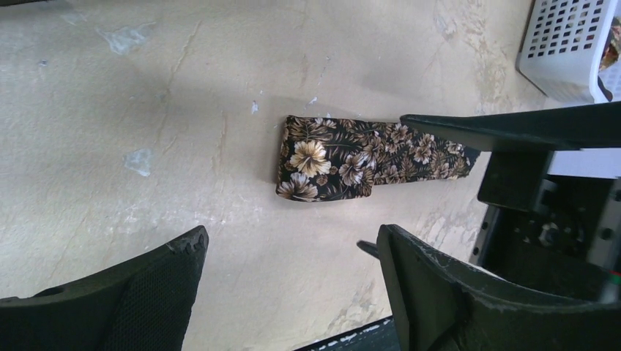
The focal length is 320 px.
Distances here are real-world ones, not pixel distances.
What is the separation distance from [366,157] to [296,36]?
0.353ft

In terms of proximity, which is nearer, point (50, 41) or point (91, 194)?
point (50, 41)

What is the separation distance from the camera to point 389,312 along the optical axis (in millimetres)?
406

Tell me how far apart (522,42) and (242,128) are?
1.552 ft

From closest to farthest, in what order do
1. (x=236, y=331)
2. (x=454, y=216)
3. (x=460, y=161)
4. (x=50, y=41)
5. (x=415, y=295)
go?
(x=415, y=295)
(x=50, y=41)
(x=236, y=331)
(x=460, y=161)
(x=454, y=216)

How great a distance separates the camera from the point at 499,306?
6.1 cm

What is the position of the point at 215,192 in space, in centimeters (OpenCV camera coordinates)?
(-7.1, 1.0, 22.5)

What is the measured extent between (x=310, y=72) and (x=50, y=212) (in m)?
0.193

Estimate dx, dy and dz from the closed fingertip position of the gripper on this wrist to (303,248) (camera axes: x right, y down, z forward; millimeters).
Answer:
(-3, 40, 141)

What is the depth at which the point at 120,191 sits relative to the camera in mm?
188

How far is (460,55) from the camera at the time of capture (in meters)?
0.379

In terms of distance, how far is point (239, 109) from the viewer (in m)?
0.223

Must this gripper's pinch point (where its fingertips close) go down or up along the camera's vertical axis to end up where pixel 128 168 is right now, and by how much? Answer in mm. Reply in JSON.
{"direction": "up", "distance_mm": 31}

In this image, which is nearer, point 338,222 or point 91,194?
point 91,194

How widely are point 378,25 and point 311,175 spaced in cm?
16.5

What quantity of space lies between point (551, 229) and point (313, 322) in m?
0.228

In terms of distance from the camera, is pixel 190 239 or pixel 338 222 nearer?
pixel 190 239

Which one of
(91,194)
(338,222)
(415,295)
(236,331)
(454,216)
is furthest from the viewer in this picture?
(454,216)

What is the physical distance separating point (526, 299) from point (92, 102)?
20.7 cm

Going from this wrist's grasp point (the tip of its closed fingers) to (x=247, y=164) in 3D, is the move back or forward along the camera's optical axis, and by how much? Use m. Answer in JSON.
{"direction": "forward", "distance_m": 0.088}

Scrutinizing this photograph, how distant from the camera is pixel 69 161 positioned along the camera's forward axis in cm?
17.0

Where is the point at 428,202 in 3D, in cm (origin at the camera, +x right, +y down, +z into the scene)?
(14.7, 3.1, 40.6)

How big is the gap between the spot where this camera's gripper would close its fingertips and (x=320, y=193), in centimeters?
8.0

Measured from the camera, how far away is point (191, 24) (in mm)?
192

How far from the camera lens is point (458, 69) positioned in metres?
0.382

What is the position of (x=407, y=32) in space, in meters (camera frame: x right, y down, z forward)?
(0.092, -0.146, 0.312)

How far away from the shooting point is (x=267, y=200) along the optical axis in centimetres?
25.4
